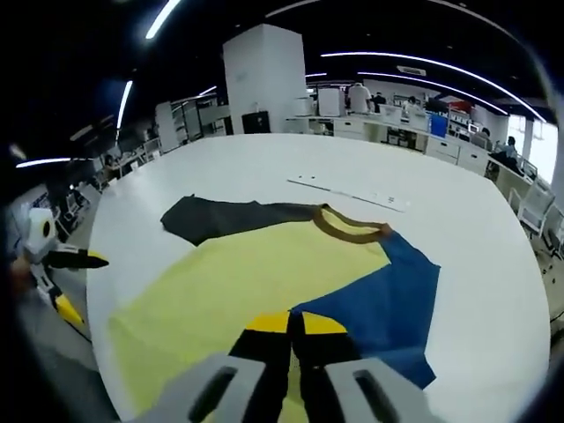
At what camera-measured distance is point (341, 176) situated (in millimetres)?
460

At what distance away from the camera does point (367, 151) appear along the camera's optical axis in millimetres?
649

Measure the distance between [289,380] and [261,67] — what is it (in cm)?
328.6

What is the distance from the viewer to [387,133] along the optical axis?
3.728 meters

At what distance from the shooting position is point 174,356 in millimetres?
140

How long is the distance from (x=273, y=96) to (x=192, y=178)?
8.395 feet

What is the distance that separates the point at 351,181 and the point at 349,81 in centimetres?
602.1

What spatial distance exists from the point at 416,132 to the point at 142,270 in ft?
7.774

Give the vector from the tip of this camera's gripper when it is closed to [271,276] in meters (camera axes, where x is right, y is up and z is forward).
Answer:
(-0.036, -0.009, 0.100)

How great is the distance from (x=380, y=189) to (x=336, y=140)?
20.70 inches

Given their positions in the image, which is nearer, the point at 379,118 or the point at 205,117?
the point at 379,118

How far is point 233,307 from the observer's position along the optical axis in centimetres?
19.4

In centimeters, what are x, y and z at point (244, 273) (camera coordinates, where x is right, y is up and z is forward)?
(-6.2, -6.4, 23.3)

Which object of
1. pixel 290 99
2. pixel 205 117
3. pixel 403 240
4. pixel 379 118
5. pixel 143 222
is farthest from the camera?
pixel 205 117

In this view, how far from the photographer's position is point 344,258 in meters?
0.236

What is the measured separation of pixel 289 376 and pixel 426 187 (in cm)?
51.6

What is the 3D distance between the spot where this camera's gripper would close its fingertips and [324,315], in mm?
67

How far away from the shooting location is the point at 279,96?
95.86 inches

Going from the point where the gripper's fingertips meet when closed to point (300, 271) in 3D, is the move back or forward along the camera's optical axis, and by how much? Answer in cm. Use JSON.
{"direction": "forward", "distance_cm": 10.1}

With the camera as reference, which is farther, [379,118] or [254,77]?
[254,77]

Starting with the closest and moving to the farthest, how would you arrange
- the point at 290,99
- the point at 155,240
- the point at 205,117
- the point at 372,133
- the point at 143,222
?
1. the point at 155,240
2. the point at 143,222
3. the point at 372,133
4. the point at 290,99
5. the point at 205,117

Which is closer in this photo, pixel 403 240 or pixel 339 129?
pixel 403 240

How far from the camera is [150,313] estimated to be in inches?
7.19

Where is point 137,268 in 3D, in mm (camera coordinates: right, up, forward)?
(-291, -81, 252)

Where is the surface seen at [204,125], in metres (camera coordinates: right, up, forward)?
(-2.723, 3.130, 4.757)

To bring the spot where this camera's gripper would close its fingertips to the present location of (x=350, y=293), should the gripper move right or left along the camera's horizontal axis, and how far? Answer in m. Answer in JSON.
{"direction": "right", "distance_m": 0.055}

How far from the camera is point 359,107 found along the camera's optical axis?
3.484 metres
